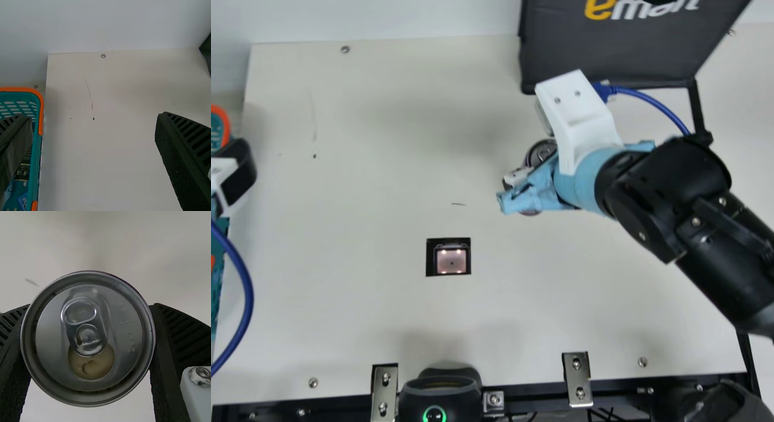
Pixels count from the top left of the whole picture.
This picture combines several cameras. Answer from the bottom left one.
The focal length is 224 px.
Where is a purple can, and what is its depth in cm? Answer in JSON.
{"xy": [50, 347], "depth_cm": 9.0}
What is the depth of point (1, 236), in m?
0.326
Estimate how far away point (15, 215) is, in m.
0.328
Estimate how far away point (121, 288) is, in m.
0.092
